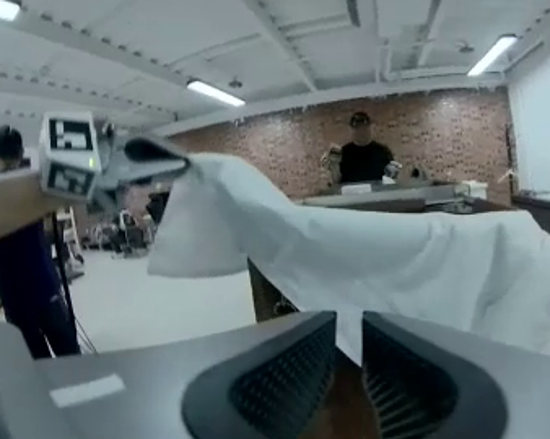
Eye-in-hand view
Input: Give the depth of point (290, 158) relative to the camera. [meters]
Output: 4.3
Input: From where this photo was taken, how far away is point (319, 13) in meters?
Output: 2.0
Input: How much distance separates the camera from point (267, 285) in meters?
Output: 0.3
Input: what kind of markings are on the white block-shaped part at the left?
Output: it has black and white square markings, like printed tracking tags.
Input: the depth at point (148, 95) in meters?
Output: 3.8
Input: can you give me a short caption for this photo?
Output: a gripper holds up one end of a white cloth in a workshop with a brick wall.
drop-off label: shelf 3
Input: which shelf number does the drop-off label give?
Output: the label says shelf 3.
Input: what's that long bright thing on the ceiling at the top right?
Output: a ceiling light
